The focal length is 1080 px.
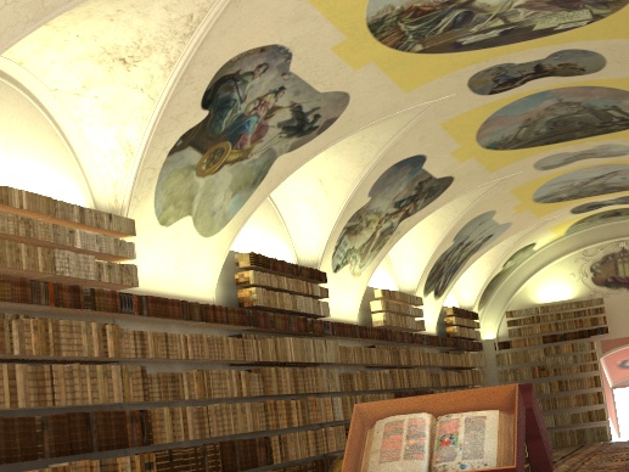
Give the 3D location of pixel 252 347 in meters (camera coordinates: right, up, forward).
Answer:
(-1.01, -1.82, 17.63)

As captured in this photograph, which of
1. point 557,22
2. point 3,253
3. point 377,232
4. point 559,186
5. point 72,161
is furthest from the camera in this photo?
point 559,186

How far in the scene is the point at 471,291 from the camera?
3669 cm

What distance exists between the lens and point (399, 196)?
23520mm

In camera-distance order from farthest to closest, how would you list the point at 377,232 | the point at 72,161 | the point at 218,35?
the point at 377,232 → the point at 72,161 → the point at 218,35

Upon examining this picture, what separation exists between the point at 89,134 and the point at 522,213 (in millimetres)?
19369

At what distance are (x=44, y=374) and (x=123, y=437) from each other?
1767mm

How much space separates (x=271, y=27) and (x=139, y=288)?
423 cm

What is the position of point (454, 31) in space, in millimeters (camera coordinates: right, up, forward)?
(2133, 3121, 16414)

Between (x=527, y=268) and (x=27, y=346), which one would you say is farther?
(x=527, y=268)

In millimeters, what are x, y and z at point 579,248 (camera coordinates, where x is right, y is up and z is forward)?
(9322, -449, 37641)

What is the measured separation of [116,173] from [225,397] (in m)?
3.88

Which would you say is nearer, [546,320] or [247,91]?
[247,91]

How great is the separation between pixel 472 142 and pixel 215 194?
7787mm

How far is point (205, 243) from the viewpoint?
56.6 ft

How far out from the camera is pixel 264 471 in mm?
17719

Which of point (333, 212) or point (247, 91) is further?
point (333, 212)

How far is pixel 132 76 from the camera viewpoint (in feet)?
45.4

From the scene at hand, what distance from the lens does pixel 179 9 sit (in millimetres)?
12997

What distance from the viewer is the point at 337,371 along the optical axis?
2147 centimetres

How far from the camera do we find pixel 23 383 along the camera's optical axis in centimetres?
1159

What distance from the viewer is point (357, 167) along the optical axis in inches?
824

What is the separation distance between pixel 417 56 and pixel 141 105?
4.99 metres
